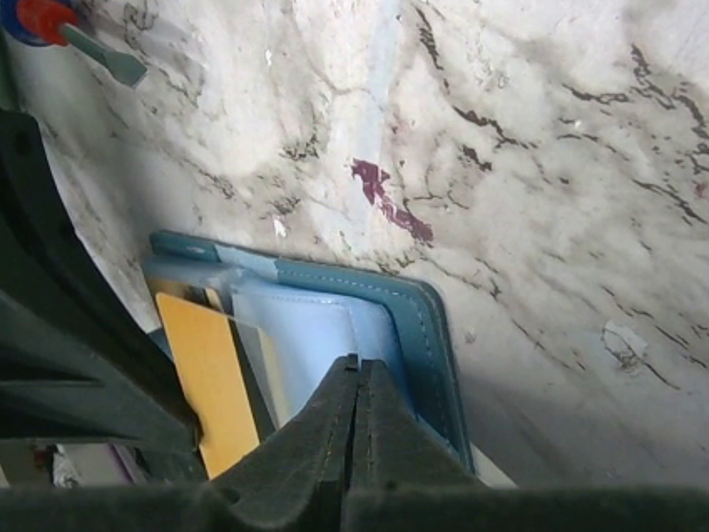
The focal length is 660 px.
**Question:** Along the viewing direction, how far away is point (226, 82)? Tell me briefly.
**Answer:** Looks like 17.1 cm.

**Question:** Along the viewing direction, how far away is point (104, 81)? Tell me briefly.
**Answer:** Looks like 24.5 cm.

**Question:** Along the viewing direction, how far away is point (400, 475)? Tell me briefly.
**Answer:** Looks like 8.1 cm.

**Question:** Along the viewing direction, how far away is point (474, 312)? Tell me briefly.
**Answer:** Looks like 12.4 cm.

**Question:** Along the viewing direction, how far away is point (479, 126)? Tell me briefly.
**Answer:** Looks like 10.7 cm.

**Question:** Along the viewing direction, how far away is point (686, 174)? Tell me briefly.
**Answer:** Looks like 8.1 cm.

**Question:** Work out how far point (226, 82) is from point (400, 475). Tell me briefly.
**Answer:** Roughly 12.2 cm in a straight line.

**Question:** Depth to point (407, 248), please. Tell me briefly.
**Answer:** I'd estimate 13.4 cm.

